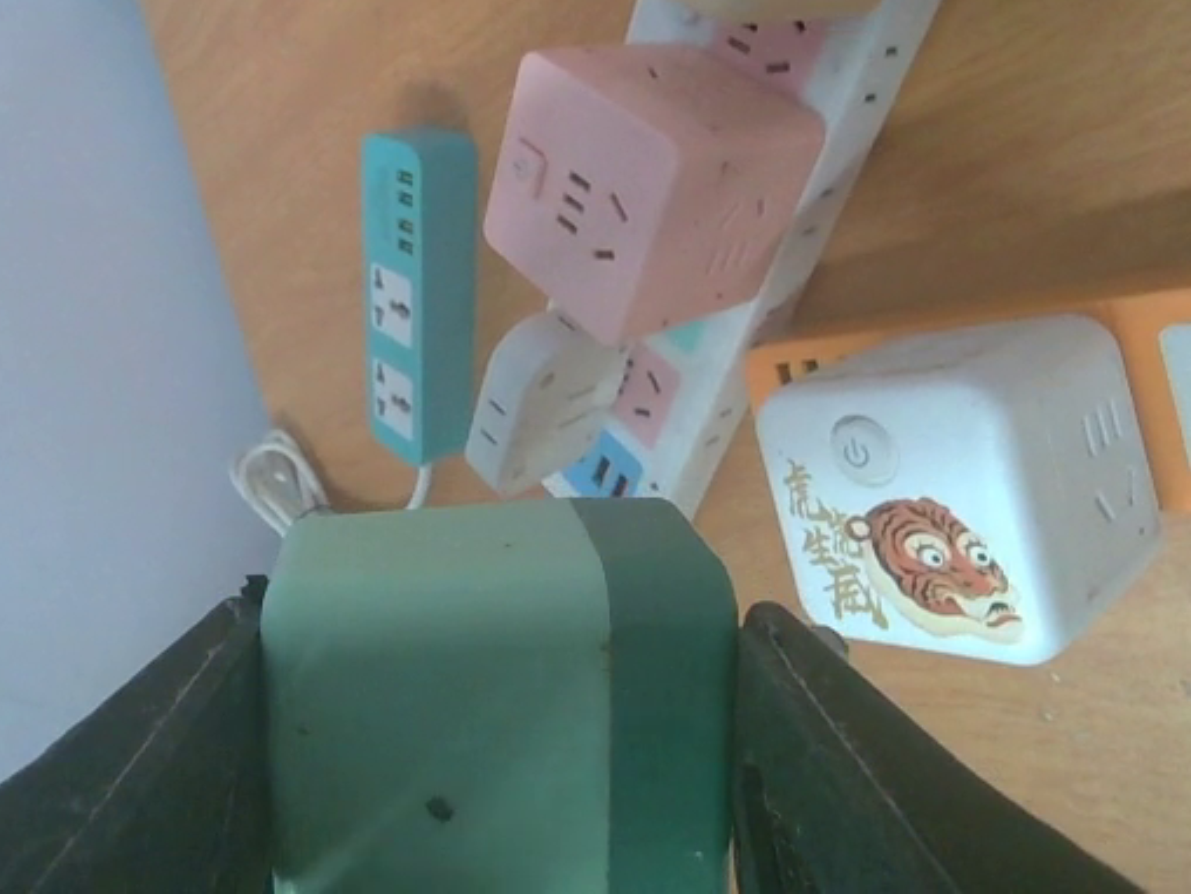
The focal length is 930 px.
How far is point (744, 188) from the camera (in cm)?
22.7
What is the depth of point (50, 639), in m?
0.61
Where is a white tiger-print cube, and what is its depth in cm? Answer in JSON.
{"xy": [953, 496], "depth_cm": 16.9}
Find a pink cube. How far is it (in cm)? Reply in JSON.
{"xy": [648, 191], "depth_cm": 21.4}
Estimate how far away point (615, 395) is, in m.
0.32
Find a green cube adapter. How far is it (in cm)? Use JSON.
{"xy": [460, 707], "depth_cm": 8.5}
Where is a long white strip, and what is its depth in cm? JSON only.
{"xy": [882, 73], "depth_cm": 23.9}
